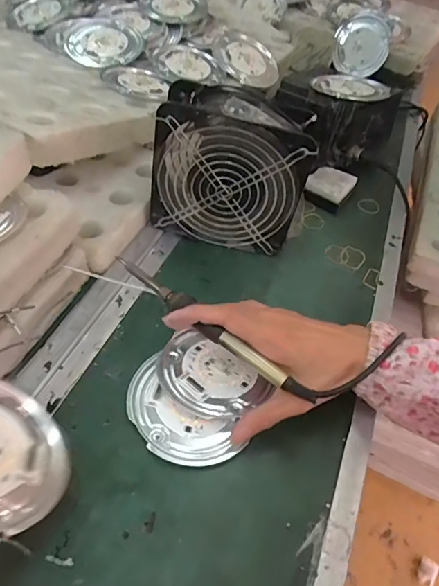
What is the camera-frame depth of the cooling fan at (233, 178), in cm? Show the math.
Edge pixels: (157, 110), (315, 160)
Physical size across the view ≈ 17.0 cm
Size in the image = sqrt((315 - 157)^2 + (160 - 110)^2) = 166 px
Focal length ≈ 450 px
Distance from the camera = focal length * physical size / size in the image = 450 * 17.0 / 166 = 46.1 cm
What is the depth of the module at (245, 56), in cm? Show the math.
Edge pixels: (219, 39), (276, 83)
Physical size across the view ≈ 10.9 cm
Size in the image = sqrt((276 - 219)^2 + (83 - 39)^2) = 72 px
Distance from the camera = focal length * physical size / size in the image = 450 * 10.9 / 72 = 68.1 cm
